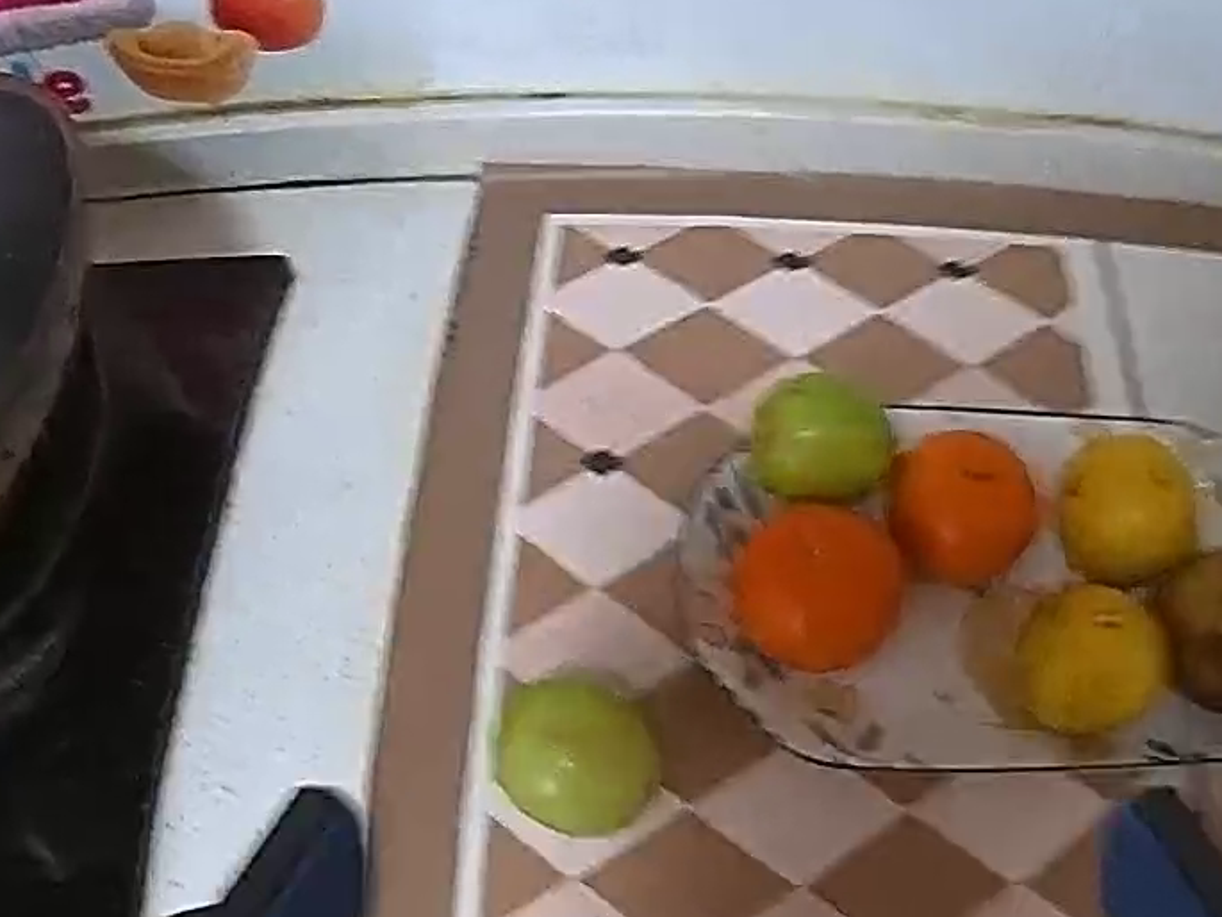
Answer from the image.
**Question:** To slide the lemon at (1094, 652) toward the centre of the photo, which side of it should you push on, right or left?
**Answer:** right

**Question:** Splitting the picture with one vertical line so the lemon and the green fruit at (578, 764) land on different sides, which side gets the lemon: right or left?
**Answer:** right

